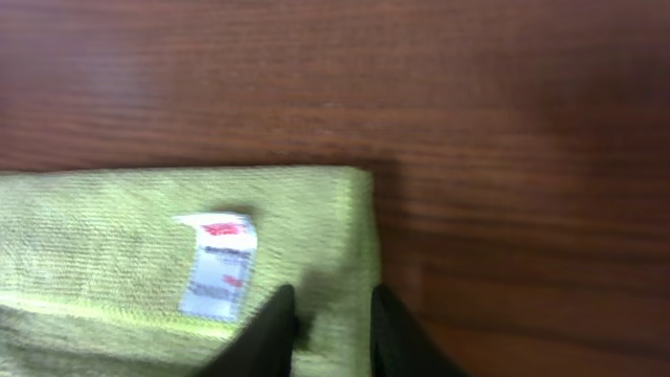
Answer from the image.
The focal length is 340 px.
<question>Which half of the photo would a careless crop have to discard to lose the white tag seen at (x=226, y=239), left or right?
a. left
b. right</question>
<answer>a.</answer>
<question>Suppose the white tag seen at (x=226, y=239) and a cup placed at the exact middle of the image trade positions. Which way does the cup travel, right or left?
a. left
b. right</question>
<answer>a.</answer>
<question>Would nudging the camera leftward bring the cloth seen at (x=98, y=251) closer to the middle of the view?
a. no
b. yes</question>
<answer>b.</answer>
